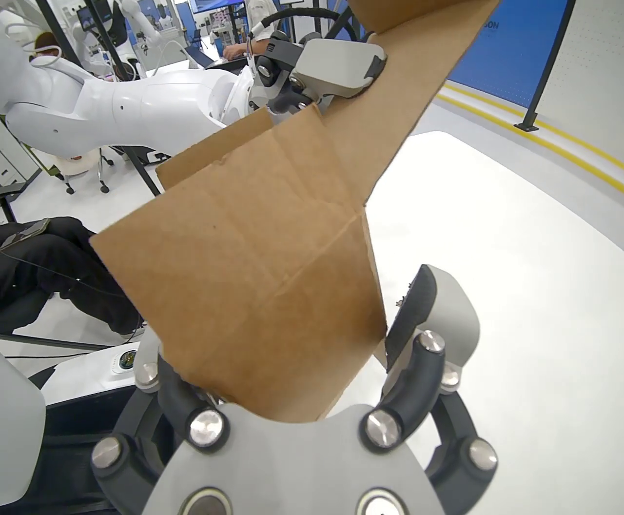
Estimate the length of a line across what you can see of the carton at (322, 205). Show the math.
Real size ≈ 12.7 cm
Endpoints: (171, 365), (446, 76)
Size in pixels = sqrt((446 - 171)^2 + (365 - 76)^2) = 399 px
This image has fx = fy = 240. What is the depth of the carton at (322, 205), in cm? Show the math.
Depth = focal length * real size / size in pixels = 240 * 12.7 / 399 = 7.6 cm
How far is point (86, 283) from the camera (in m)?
0.739
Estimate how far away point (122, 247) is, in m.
0.059
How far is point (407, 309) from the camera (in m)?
0.094
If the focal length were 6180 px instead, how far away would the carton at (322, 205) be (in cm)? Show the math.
Depth = focal length * real size / size in pixels = 6180 * 12.7 / 399 = 196.7 cm
